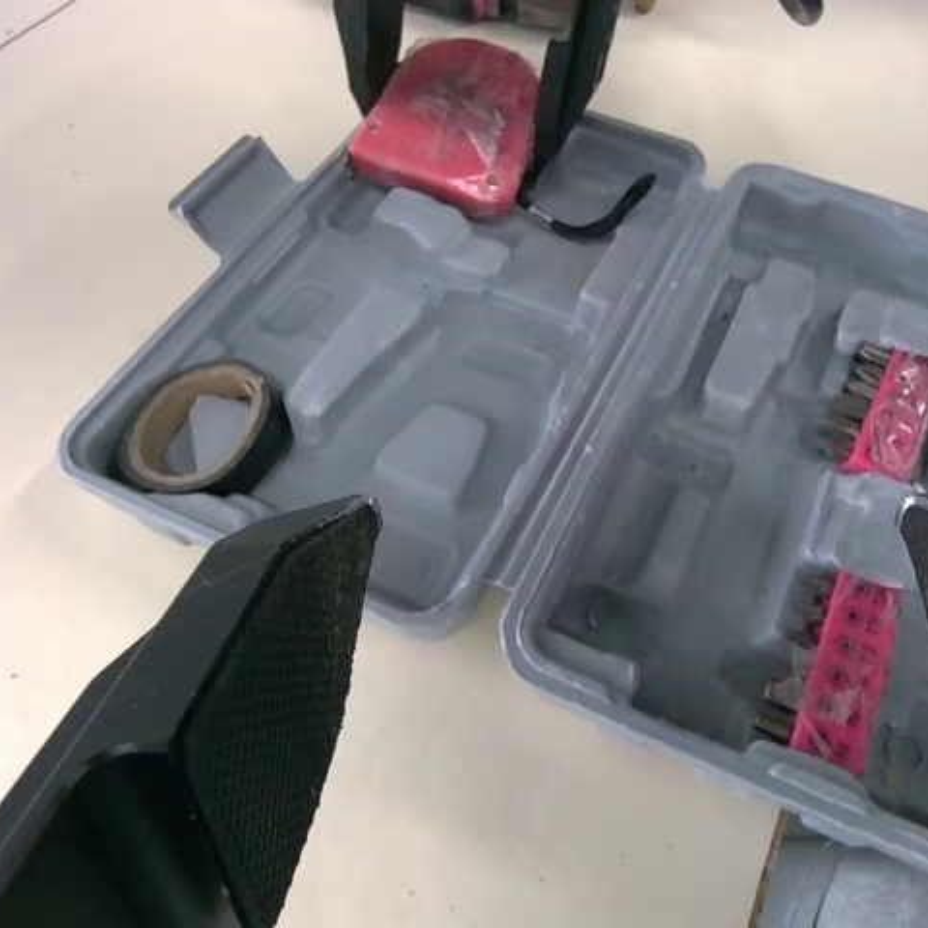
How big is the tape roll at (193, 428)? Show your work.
Physical size ≈ 4.3 cm
Opposite edges: (128, 428), (289, 428)
Size in pixels = 289 - 128 = 161 px
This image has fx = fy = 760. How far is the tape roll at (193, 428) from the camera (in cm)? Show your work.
Depth = focal length * physical size / size in pixels = 760 * 4.3 / 161 = 20.3 cm
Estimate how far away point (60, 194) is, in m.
0.272
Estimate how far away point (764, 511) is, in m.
0.209
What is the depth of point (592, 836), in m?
0.169
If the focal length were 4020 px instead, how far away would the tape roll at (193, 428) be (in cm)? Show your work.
Depth = focal length * physical size / size in pixels = 4020 * 4.3 / 161 = 107.4 cm
